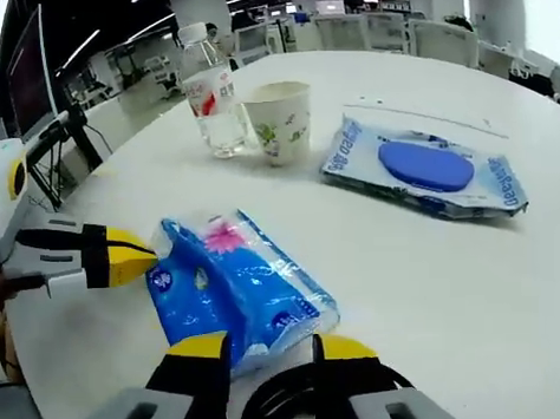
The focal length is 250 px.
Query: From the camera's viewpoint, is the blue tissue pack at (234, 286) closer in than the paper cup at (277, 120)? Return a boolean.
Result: true
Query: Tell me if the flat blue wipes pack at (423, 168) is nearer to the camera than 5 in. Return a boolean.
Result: false
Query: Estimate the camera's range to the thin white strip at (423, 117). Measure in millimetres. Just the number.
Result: 322
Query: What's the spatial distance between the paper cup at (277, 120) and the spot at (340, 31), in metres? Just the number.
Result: 1.795
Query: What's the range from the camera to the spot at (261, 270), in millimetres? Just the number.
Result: 173
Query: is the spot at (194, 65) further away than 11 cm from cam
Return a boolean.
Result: true
